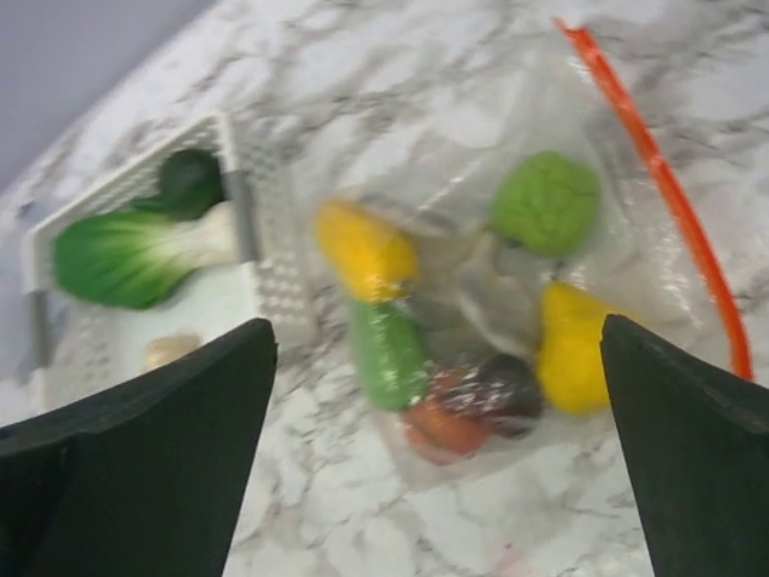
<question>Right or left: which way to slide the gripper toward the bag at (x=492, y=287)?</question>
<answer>right</answer>
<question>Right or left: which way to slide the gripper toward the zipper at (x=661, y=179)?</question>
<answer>right</answer>
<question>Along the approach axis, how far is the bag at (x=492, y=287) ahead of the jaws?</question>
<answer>13.7 centimetres</answer>
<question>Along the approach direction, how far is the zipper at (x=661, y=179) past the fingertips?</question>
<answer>19.8 centimetres</answer>
